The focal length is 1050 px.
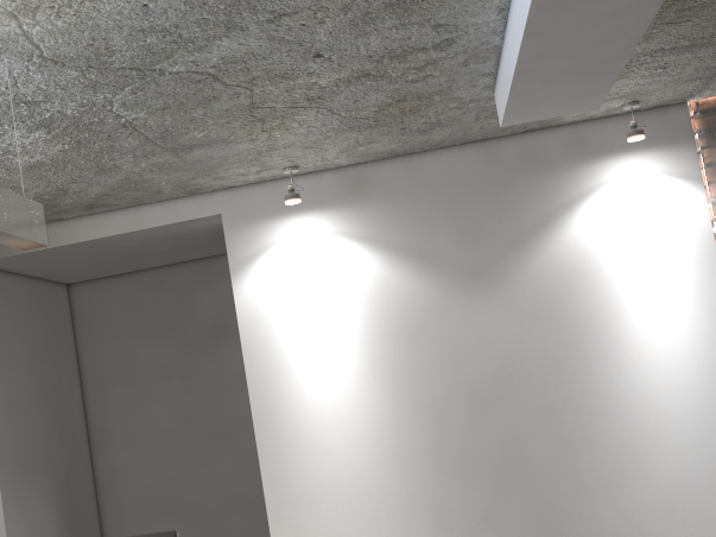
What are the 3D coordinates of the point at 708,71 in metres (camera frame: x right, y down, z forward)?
(1.39, -0.79, 4.39)

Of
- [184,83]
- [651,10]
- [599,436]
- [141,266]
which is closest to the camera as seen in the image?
[651,10]

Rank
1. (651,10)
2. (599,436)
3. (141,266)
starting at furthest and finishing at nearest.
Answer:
(141,266) > (599,436) > (651,10)

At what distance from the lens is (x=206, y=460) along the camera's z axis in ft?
20.6

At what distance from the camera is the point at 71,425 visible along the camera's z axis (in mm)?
6107

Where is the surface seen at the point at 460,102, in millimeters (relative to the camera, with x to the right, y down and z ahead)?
(393, -643, 4162)

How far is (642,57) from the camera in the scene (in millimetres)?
3977

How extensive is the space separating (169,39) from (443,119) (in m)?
1.76

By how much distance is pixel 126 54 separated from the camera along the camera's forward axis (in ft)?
9.54

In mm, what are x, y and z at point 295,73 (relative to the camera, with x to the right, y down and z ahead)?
(-203, -625, 3380)

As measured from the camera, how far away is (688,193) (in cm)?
486

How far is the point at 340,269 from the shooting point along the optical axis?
4948 millimetres

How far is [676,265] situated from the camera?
4.83 m

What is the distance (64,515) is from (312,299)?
80.8 inches

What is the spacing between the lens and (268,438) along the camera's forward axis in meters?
4.90

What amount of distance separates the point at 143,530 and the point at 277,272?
2.24 m

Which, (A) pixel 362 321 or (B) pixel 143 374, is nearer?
(A) pixel 362 321

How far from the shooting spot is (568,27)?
2961mm

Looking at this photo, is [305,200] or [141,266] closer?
[305,200]

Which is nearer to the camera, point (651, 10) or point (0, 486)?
point (651, 10)

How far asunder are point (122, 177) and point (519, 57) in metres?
1.93

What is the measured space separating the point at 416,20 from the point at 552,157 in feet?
6.48

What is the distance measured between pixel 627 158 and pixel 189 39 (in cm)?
261
